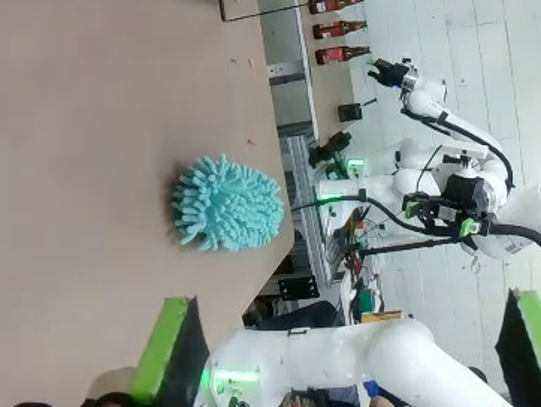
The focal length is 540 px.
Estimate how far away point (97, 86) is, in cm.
46.2
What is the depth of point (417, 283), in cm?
318.2
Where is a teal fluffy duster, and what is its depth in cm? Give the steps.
Position in the image: (229, 205)
Opposite edges: (227, 160), (227, 249)
Size in pixels = 249 - 160 = 89 px
Physical size ≈ 10.4 cm
Depth = focal length · physical size / size in pixels = 540 · 10.4 / 89 = 63.1 cm
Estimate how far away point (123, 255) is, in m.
0.468
